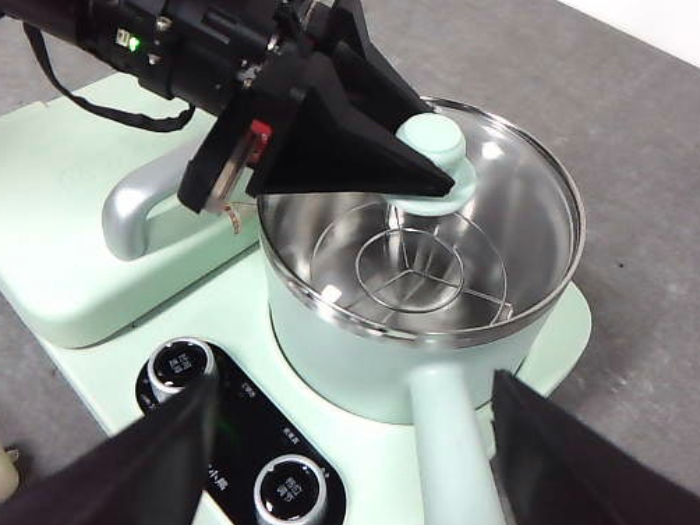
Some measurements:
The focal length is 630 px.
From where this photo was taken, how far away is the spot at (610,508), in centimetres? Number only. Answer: 8
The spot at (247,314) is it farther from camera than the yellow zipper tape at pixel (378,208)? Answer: not in frame
